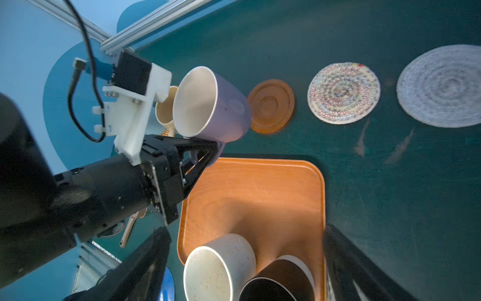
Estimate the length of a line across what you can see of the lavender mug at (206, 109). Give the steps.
Actual size ≈ 10.6 cm
Opposite edges: (180, 83), (236, 139)
Size in pixels = √((236 - 180)² + (139 - 83)²) = 79 px
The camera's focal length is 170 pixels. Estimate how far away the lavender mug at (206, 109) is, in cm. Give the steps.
Depth = focal length · actual size / size in pixels = 170 · 10.6 / 79 = 22.8 cm
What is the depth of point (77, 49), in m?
0.608
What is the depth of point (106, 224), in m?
0.139
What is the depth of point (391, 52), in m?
0.269
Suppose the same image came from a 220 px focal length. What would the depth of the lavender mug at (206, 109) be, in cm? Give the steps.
Depth = focal length · actual size / size in pixels = 220 · 10.6 / 79 = 29.5 cm
